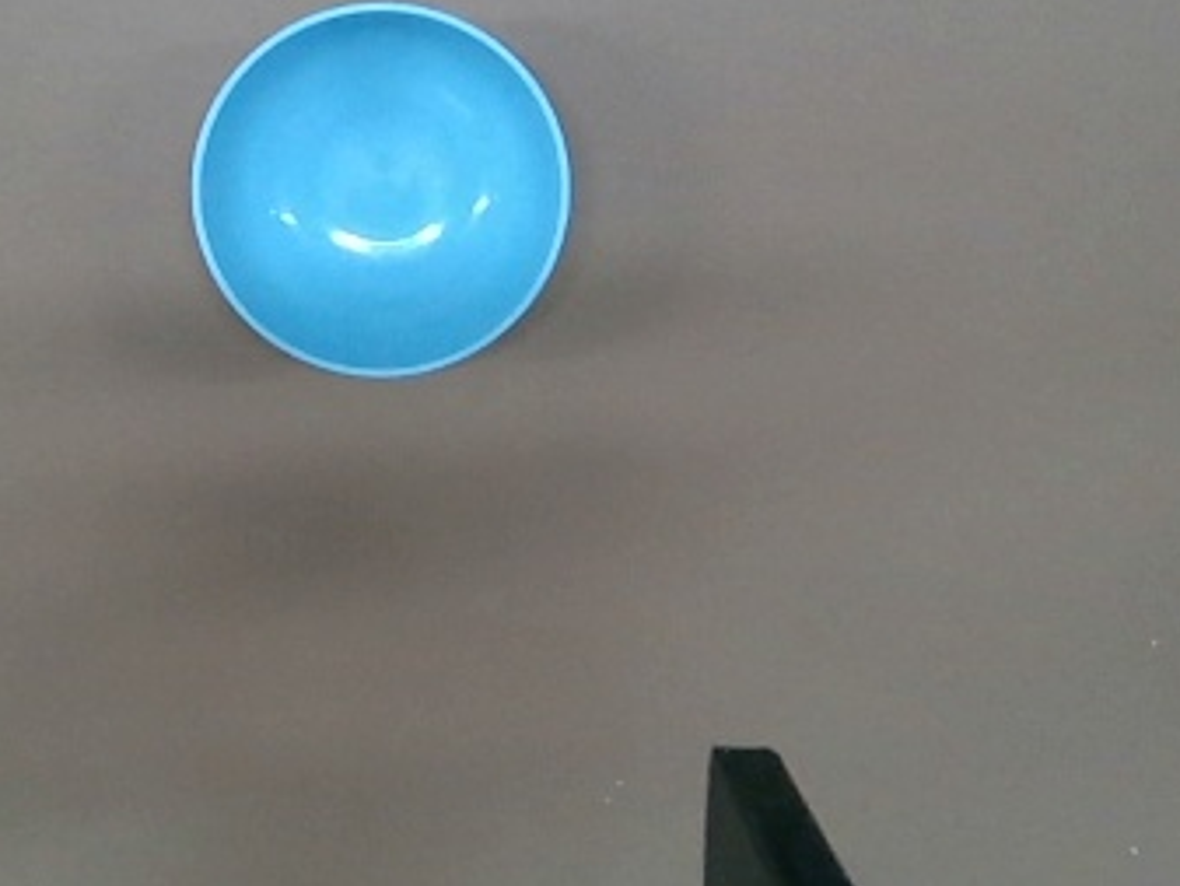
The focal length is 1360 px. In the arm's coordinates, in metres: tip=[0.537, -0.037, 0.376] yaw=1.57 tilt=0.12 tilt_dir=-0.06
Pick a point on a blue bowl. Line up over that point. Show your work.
Blue bowl: pixel (383, 187)
Spot straight below the gripper: (379, 224)
Gap right in the image ~ 0.001 m
Gap up in the image ~ 0.014 m
Image right, in the arm's axes = (cos(yaw), sin(yaw)) = (cos(1.57), sin(1.57)) = (0.001, 1.000)
Image up, in the arm's axes = (-sin(yaw), cos(yaw)) = (-1.000, 0.001)
Move = gap right * image right + gap up * image up = 0.001 * (0.001, 1.000) + 0.014 * (-1.000, 0.001) = (-0.014, 0.001) m
Goal = tip + move = (0.537, -0.037) + (-0.014, 0.001) = (0.523, -0.036) m
Distance to move = sqrt((-0.014)**2 + 0.001**2) = 0.014 m
Already lined up (within 0.02 m)? 0.014 < 0.02, so yes
